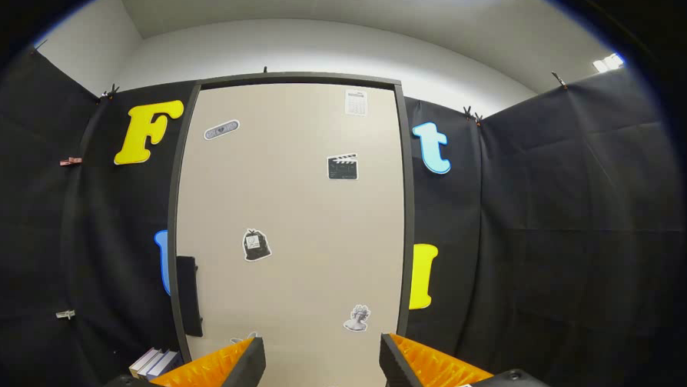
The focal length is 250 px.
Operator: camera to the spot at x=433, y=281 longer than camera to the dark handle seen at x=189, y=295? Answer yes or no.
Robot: Yes
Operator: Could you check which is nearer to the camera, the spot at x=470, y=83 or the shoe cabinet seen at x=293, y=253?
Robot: shoe cabinet seen at x=293, y=253
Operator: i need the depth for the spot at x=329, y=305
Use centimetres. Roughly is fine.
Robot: 33
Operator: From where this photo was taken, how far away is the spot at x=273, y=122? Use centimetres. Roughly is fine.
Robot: 38
